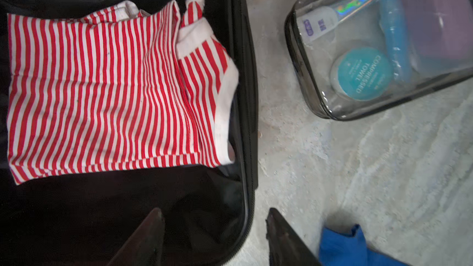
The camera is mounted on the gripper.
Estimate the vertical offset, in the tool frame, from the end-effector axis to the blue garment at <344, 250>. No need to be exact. It's 15 cm down.
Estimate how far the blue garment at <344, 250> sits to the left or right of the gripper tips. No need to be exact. Roughly 16 cm to the right.
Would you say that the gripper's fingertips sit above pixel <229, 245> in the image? Yes.
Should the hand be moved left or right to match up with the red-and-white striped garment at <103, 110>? Left.
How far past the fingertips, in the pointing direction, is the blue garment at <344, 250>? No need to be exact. Around 7 cm to go.
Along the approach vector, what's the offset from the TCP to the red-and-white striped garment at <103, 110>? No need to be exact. Roughly 14 cm ahead of the tips.
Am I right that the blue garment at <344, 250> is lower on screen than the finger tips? Yes.
